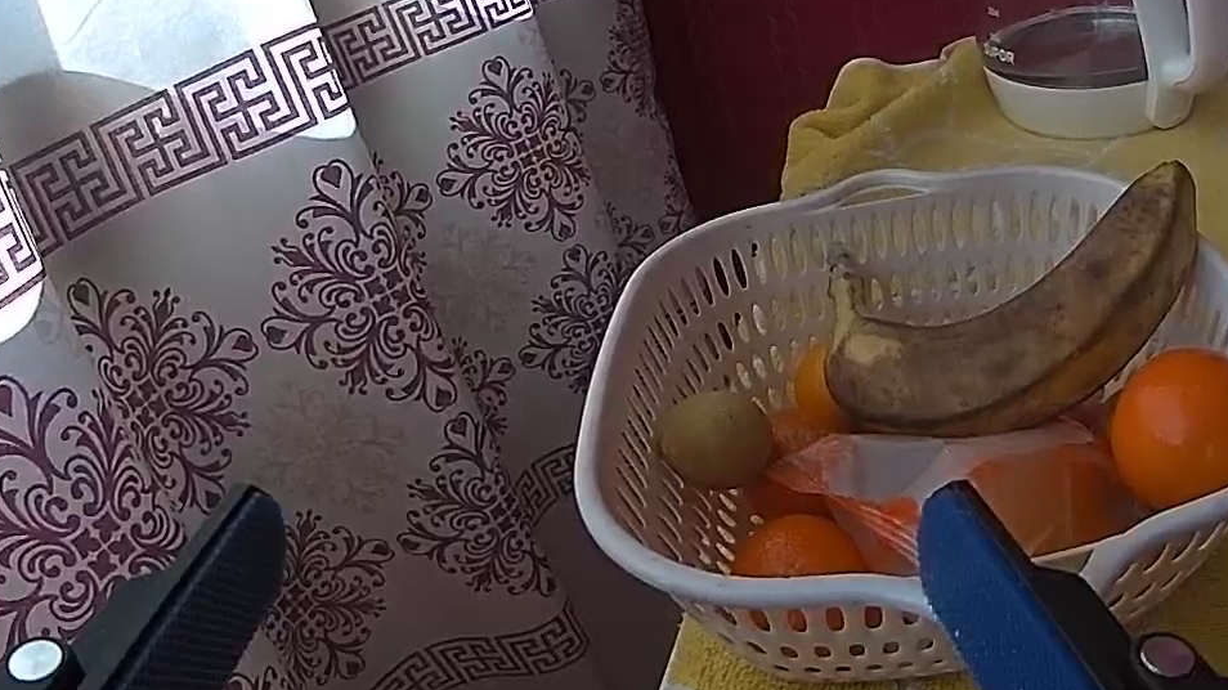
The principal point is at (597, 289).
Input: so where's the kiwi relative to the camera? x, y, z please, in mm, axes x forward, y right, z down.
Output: (193, 30, 41)
